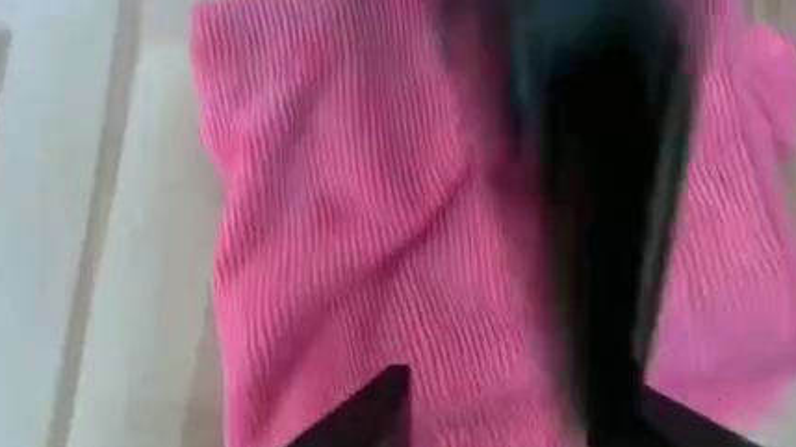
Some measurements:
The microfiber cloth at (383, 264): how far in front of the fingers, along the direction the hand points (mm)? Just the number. 48
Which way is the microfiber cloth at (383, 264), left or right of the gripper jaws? left
